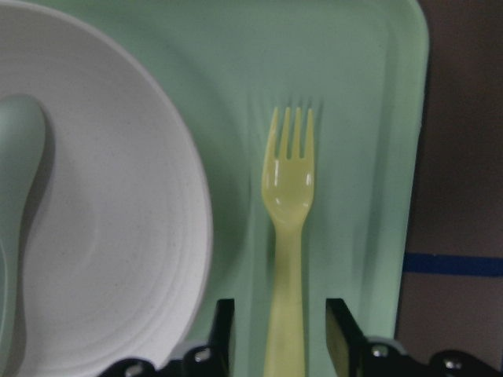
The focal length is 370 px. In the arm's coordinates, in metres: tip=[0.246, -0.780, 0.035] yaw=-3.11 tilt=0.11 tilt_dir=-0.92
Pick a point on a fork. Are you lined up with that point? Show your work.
Fork: pixel (288, 204)
Spot straight below the gripper: (280, 304)
Error right in the image ≈ 0.005 m
Error up in the image ≈ 0.050 m
Image right, in the arm's axes = (cos(yaw), sin(yaw)) = (cos(-3.11), sin(-3.11)) = (-1.000, -0.032)
Image up, in the arm's axes = (-sin(yaw), cos(yaw)) = (0.032, -1.000)
Move = error right × image right + error up × image up = 0.005 × (-1.000, -0.032) + 0.050 × (0.032, -1.000) = (-0.003, -0.050) m
New position = tip + move = (0.246, -0.780) + (-0.003, -0.050) = (0.243, -0.830) m
Length of the move = √((-0.003)² + (-0.050)²) = 0.050 m
Lined up (within 0.02 m)? 0.050 ≥ 0.02, so no
